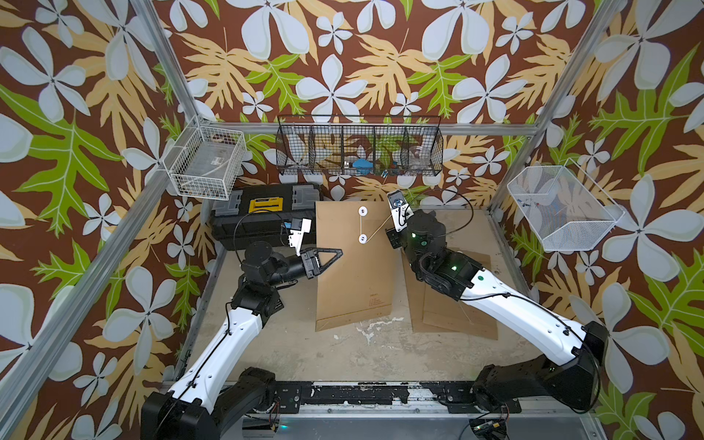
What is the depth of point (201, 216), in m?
0.990
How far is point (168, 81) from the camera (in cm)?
81.1
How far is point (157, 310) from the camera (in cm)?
75.3
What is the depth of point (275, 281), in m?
0.612
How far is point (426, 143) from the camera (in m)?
0.978
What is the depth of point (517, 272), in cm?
107.7
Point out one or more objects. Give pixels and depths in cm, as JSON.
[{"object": "white wire basket", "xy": [204, 162], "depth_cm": 86.3}, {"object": "black base rail", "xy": [456, 396], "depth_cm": 76.1}, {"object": "black wire basket", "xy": [344, 146], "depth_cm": 99.1}, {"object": "blue object in basket", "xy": [364, 166], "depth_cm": 96.1}]
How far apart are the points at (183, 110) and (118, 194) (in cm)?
39.6
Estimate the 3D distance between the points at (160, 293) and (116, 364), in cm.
19.6
